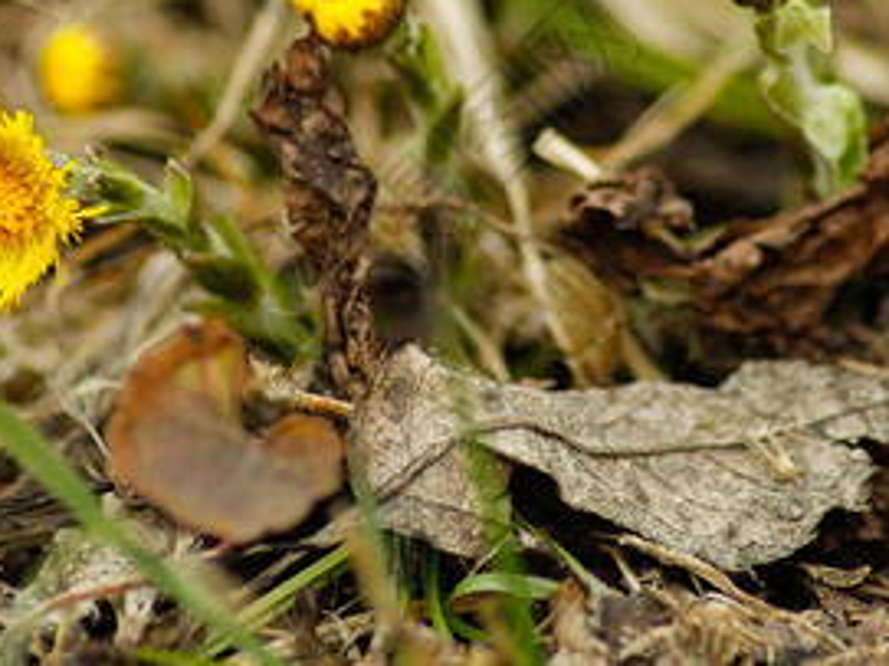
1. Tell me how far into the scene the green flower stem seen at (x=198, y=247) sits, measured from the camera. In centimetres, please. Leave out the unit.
20.5
